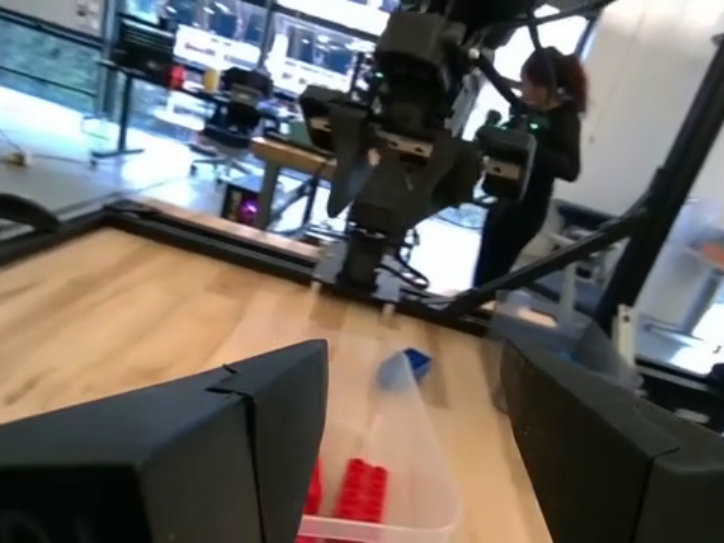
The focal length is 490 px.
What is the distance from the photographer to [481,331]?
2.314 ft

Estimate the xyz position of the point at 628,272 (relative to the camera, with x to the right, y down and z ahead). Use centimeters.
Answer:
(36.9, 0.1, 66.7)

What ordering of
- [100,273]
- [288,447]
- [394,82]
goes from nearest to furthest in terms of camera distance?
[288,447], [394,82], [100,273]

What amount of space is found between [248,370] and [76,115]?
4.960 meters

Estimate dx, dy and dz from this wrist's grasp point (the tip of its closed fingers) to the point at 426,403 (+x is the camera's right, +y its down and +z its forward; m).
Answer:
(0.055, 0.117, 0.397)

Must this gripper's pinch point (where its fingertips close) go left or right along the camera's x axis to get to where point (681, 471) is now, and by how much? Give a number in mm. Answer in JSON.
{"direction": "right", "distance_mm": 23}

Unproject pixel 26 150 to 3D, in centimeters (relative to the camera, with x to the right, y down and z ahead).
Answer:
(-245.0, -88.6, 358.9)

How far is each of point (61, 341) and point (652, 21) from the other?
4.512 m

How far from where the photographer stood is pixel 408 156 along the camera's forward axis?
1.253ft

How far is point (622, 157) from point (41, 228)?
4191 mm

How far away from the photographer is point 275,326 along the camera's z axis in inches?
22.40

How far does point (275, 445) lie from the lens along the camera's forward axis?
6.6cm

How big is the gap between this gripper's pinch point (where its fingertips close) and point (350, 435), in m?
0.337

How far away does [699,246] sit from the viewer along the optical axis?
11.749 ft

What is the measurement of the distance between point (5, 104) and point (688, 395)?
204.02 inches

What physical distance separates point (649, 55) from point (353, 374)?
4256 mm

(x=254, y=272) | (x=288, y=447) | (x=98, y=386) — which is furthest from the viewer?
(x=254, y=272)

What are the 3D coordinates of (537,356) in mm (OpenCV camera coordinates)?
(34, 16, 93)

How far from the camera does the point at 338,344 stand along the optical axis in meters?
0.571

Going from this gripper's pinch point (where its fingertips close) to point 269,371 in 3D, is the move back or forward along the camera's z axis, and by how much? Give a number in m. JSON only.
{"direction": "back", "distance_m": 0.029}

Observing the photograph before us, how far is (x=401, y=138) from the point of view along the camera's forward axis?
37.1cm

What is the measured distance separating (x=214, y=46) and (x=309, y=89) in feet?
12.540

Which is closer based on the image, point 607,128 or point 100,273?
point 100,273

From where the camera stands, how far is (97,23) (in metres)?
3.953

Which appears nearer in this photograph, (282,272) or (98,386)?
(98,386)

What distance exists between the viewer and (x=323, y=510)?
1.104 ft
